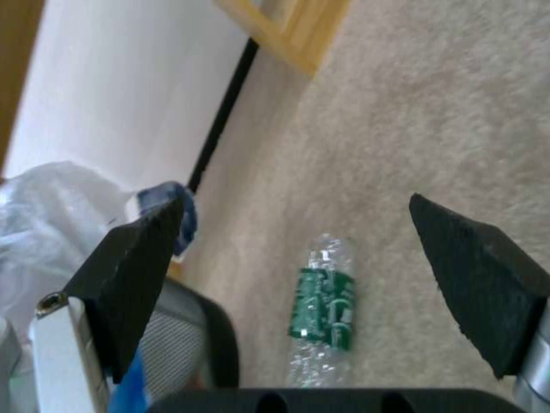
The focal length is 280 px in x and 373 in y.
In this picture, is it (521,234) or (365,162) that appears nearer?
(521,234)

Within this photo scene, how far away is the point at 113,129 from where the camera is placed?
3.356 ft

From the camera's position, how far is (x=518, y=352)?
7.2 centimetres

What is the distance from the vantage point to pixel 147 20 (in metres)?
0.943

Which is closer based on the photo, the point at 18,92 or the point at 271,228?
the point at 271,228

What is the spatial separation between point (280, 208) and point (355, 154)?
0.564 feet

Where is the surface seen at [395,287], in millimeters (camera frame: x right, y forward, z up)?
(114, 262, -58)

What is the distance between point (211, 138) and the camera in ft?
3.675

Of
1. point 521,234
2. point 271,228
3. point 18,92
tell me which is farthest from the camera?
point 18,92

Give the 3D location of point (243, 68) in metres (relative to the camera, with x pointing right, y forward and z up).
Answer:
(-0.124, 1.068, 0.399)

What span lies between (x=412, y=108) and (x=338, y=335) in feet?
0.667

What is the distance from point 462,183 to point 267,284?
0.984 ft

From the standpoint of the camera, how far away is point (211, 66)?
3.414 ft

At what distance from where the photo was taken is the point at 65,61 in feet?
3.014

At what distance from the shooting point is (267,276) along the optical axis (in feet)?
1.514

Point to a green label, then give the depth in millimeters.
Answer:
(324, 307), 274 millimeters

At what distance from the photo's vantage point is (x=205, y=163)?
1.146 m

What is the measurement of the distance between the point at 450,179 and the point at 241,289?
0.382 meters
